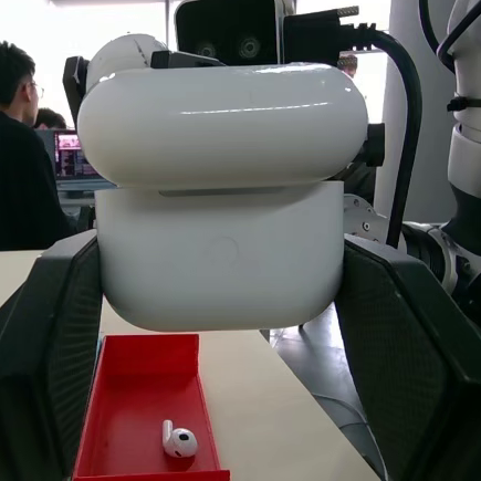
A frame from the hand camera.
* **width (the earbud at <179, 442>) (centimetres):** 2
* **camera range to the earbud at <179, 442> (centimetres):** 29
